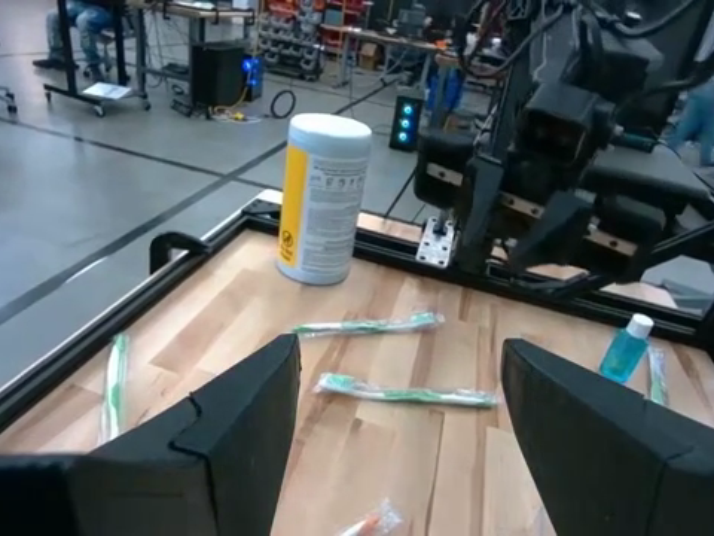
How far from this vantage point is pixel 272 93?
17.710 ft

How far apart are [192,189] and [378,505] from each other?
292.0 centimetres

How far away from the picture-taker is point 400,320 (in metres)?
0.626

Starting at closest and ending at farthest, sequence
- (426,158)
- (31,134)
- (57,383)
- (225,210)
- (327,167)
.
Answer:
(426,158) < (57,383) < (327,167) < (225,210) < (31,134)

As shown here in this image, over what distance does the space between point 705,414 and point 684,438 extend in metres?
0.648

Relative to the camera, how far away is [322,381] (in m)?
0.507

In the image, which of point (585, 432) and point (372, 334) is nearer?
point (585, 432)

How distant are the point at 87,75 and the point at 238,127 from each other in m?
1.451

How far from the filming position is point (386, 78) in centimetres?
542.3

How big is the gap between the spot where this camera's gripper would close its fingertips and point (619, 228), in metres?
0.290

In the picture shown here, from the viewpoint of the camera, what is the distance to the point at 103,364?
1.575 ft

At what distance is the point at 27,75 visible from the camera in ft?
14.431

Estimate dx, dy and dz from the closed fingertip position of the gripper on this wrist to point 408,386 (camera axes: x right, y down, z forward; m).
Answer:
(0.046, 0.110, 0.418)

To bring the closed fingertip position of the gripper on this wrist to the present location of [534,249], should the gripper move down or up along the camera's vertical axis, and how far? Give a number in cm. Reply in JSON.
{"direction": "up", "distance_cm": 3.3}

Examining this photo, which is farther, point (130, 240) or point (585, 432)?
point (130, 240)

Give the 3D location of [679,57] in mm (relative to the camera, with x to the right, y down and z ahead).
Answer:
(585, -382, 868)

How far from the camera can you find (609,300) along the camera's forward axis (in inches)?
29.31

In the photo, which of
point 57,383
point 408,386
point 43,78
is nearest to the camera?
point 57,383

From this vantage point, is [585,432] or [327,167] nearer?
[585,432]

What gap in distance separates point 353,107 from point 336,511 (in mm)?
5061

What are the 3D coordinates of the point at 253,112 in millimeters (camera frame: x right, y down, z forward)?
(-1030, -1548, 4816)

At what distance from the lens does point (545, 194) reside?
363mm

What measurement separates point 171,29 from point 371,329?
5288mm

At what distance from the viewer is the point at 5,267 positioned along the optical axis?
2034 millimetres

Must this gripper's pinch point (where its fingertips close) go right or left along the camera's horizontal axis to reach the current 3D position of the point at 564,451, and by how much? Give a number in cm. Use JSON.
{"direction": "right", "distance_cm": 2.4}

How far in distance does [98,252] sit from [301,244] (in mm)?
1972

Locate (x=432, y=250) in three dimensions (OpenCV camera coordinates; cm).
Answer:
(12.1, -2.7, 77.9)
